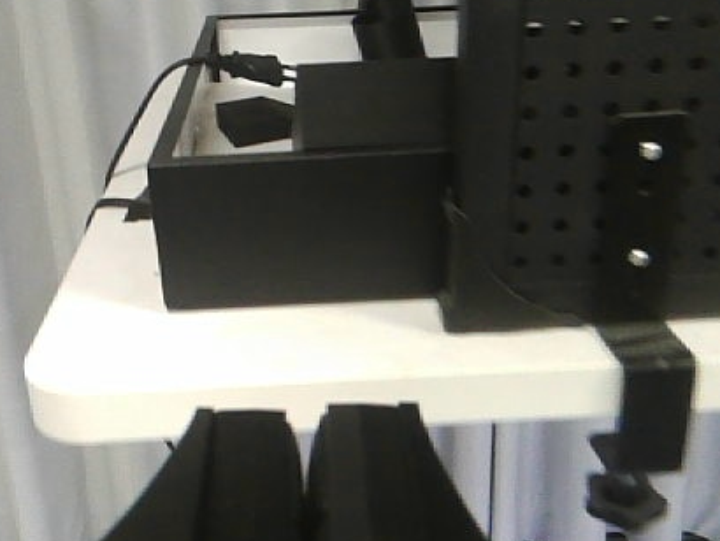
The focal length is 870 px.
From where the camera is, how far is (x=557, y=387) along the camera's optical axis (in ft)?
1.184

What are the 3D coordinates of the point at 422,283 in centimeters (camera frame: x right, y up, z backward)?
(2.8, -0.6, -40.0)

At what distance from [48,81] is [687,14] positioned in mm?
879

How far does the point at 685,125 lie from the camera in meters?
0.342

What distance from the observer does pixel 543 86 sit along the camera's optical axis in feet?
1.092

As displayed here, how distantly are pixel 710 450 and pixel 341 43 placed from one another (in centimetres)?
91.7

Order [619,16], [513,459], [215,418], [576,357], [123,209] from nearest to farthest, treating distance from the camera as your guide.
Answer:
[215,418], [619,16], [576,357], [123,209], [513,459]

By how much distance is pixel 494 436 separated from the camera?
47.94 inches

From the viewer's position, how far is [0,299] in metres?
1.112

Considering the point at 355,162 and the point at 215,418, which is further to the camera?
the point at 355,162

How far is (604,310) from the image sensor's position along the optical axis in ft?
1.228

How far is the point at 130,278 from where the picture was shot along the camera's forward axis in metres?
0.430

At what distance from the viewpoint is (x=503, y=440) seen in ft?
4.008

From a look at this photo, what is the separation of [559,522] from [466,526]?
4.355ft

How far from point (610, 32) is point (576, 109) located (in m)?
0.031

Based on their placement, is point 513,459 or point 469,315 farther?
point 513,459

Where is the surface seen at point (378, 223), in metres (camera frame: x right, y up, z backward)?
(0.008, 0.021, -0.385)

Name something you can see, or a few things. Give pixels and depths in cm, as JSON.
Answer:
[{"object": "black clamp", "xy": [638, 336], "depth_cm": 36.8}, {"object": "black box", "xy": [292, 206], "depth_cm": 37.9}]
